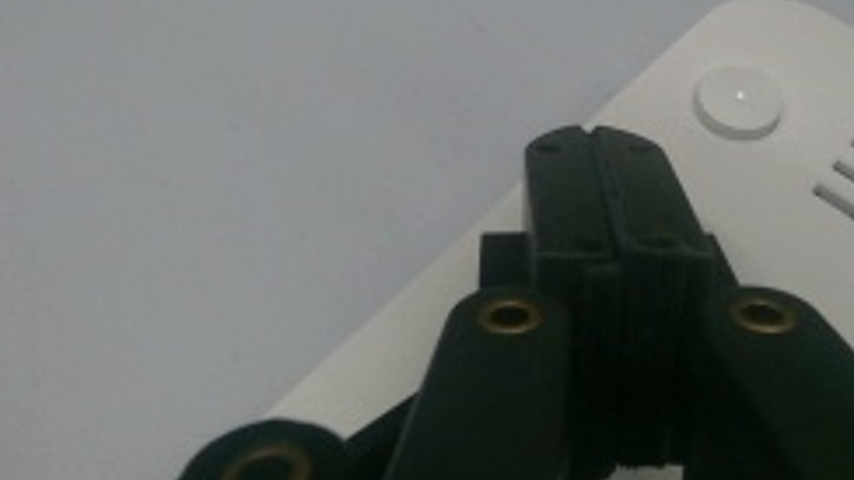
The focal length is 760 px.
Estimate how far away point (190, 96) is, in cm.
17.2
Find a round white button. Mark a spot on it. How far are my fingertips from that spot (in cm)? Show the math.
Where the fingertips would meet: at (563, 191), depth ≈ 11.2 cm
Round white button: at (736, 96), depth ≈ 12.9 cm
Ahead = object depth - fingertip depth = 12.9 - 11.2 = 1.7 cm
Right of the fingertips ≈ 3.1 cm
Down from the fingertips ≈ -1.5 cm
Distance = √(ahead² + right² + down²) = √(1.7² + 3.1² + (-1.5)²) = 3.8 cm
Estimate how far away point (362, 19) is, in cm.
18.8
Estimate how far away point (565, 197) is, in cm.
8.5
